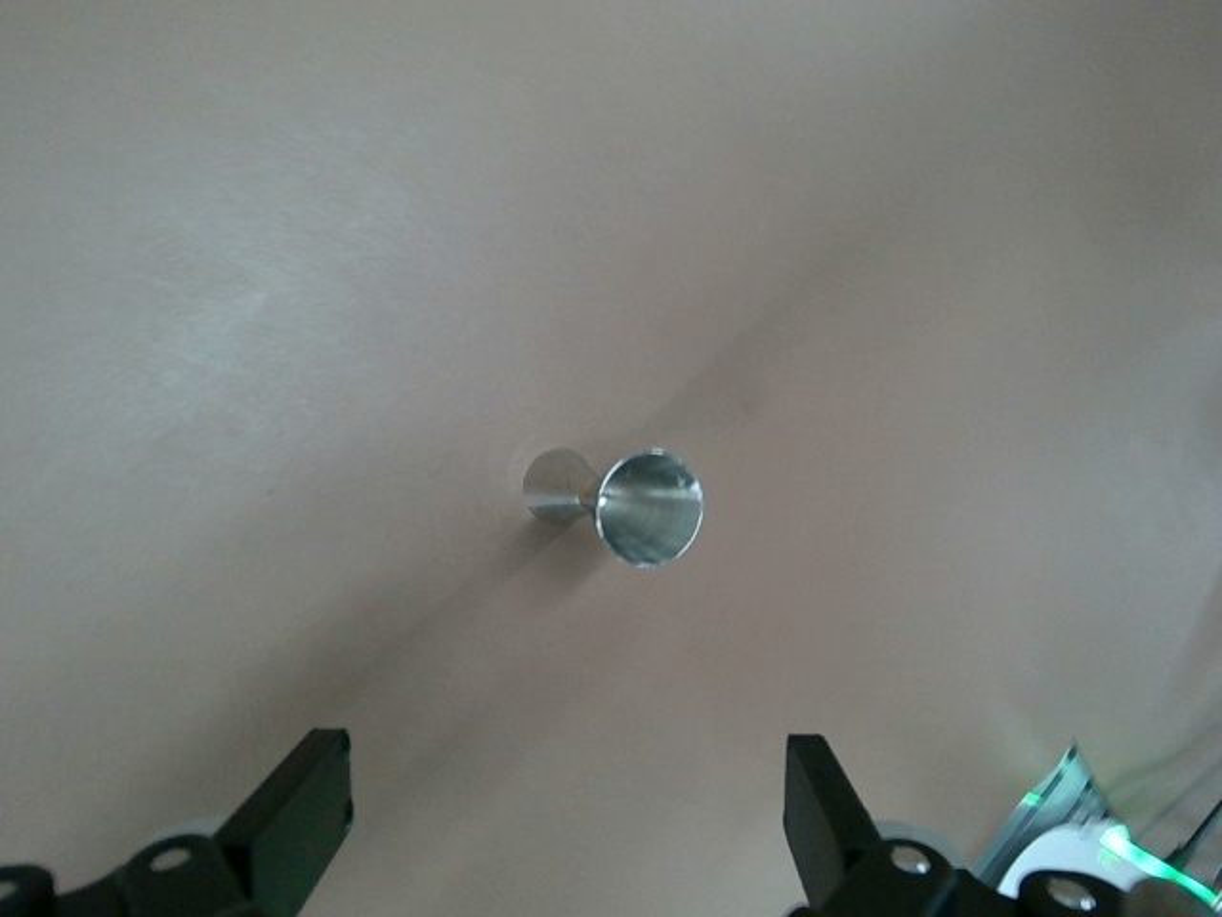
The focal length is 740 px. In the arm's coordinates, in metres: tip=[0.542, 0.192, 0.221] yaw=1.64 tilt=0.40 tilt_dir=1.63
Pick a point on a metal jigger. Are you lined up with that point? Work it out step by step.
Metal jigger: pixel (646, 505)
Spot straight below the gripper: (422, 553)
Gap right in the picture: about 0.081 m
Gap up in the picture: about 0.031 m
Picture right, in the arm's axes = (cos(yaw), sin(yaw)) = (cos(1.64), sin(1.64)) = (-0.069, 0.998)
Picture up, in the arm's axes = (-sin(yaw), cos(yaw)) = (-0.998, -0.069)
Move = gap right * picture right + gap up * picture up = 0.081 * (-0.069, 0.998) + 0.031 * (-0.998, -0.069) = (-0.037, 0.079) m
Goal = tip + move = (0.542, 0.192) + (-0.037, 0.079) = (0.505, 0.271) m
Distance to move = sqrt((-0.037)^2 + 0.079^2) = 0.087 m
Lined up (within 0.02 m)? 0.087 >= 0.02, so no
